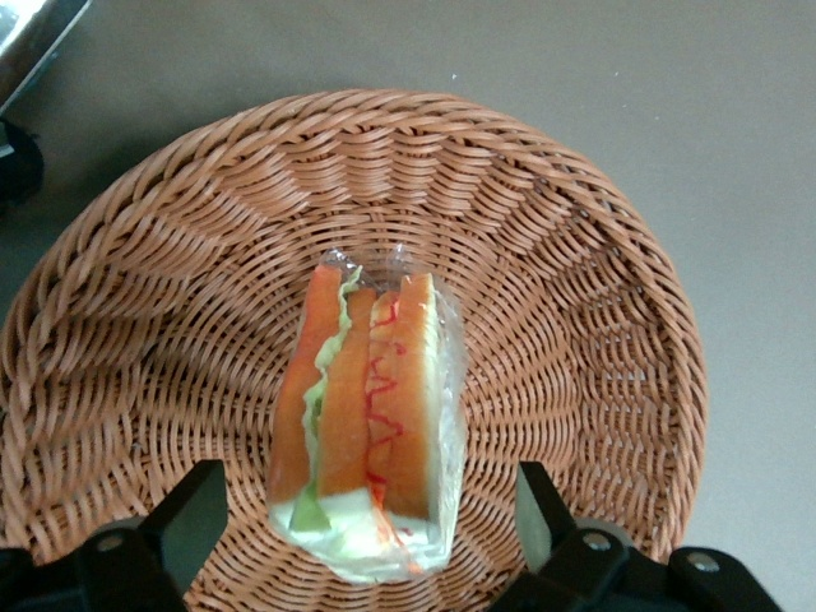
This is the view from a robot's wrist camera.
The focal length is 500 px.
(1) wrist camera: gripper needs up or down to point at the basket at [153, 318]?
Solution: up
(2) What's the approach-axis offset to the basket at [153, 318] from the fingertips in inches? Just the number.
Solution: 2.1
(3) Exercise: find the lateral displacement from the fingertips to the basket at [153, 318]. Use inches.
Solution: 3.8 left
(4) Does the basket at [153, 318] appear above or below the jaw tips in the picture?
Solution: above
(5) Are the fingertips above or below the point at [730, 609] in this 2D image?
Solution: above
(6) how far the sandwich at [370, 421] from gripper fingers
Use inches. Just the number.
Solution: 1.6
